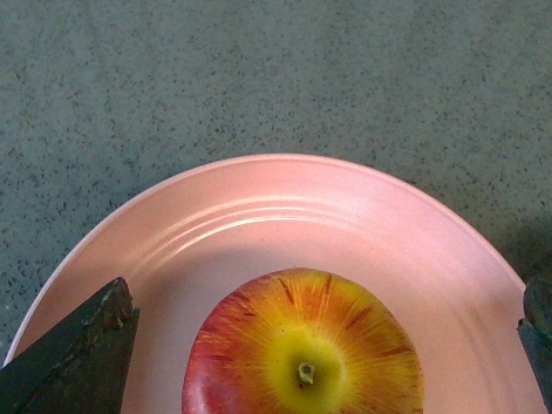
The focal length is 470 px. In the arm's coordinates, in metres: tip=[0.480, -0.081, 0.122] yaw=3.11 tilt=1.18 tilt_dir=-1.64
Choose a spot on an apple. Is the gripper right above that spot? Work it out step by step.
Apple: pixel (302, 381)
Spot straight below the gripper: (299, 334)
Error right in the image ~ 0.000 m
Error up in the image ~ -0.011 m
Image right, in the arm's axes = (cos(yaw), sin(yaw)) = (cos(3.11), sin(3.11)) = (-1.000, 0.032)
Image up, in the arm's axes = (-sin(yaw), cos(yaw)) = (-0.032, -1.000)
Move = error right * image right + error up * image up = 0.000 * (-1.000, 0.032) + (-0.011) * (-0.032, -1.000) = (0.000, 0.011) m
New position = tip + move = (0.480, -0.081) + (0.000, 0.011) = (0.480, -0.070) m
Distance to move = sqrt(0.000**2 + 0.011**2) = 0.011 m
Lined up (within 0.02 m)? 0.011 < 0.02, so yes
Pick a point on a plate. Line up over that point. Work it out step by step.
Plate: pixel (254, 216)
Spot straight below the gripper: (299, 334)
Error right in the image ~ -0.011 m
Error up in the image ~ 0.075 m
Image right, in the arm's axes = (cos(yaw), sin(yaw)) = (cos(3.11), sin(3.11)) = (-1.000, 0.032)
Image up, in the arm's axes = (-sin(yaw), cos(yaw)) = (-0.032, -1.000)
Move = error right * image right + error up * image up = -0.011 * (-1.000, 0.032) + 0.075 * (-0.032, -1.000) = (0.009, -0.075) m
New position = tip + move = (0.480, -0.081) + (0.009, -0.075) = (0.489, -0.156) m
Distance to move = sqrt(0.009**2 + (-0.075)**2) = 0.076 m
Lined up already (within 0.02 m)? 0.076 >= 0.02, so no
